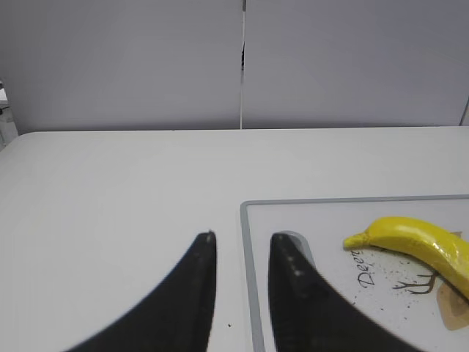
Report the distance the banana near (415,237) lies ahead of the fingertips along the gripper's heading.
0.196 m
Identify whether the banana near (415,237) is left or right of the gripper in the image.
right
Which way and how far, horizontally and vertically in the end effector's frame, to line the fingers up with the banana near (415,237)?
right 0.166 m; down 0.111 m
